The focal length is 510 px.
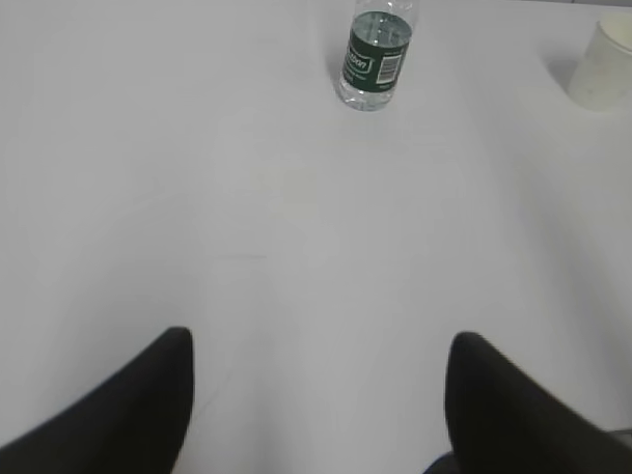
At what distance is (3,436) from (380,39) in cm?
41.4

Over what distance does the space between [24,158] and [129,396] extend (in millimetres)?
429

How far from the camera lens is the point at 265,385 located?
347 millimetres

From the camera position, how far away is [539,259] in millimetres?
432

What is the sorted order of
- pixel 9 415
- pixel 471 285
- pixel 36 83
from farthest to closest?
1. pixel 36 83
2. pixel 471 285
3. pixel 9 415

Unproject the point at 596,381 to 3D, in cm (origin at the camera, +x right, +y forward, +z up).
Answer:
(20.0, 37.2, -10.3)

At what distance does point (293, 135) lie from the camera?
49.3cm

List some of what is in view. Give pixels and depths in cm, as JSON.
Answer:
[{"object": "cup", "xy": [610, 60], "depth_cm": 52.4}, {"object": "bottle", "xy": [378, 52], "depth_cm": 46.8}]

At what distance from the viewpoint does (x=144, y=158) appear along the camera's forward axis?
0.456 m

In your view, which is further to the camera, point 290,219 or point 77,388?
point 290,219

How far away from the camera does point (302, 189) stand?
1.486ft

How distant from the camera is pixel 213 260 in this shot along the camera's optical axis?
0.399 metres

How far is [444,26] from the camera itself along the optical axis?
633mm

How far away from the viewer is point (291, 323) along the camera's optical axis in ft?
1.230

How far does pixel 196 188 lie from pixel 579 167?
1.212 feet

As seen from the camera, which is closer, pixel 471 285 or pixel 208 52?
pixel 471 285

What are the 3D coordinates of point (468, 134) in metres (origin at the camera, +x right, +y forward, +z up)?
(0.155, 0.518, 0.105)

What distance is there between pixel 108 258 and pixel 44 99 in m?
0.203
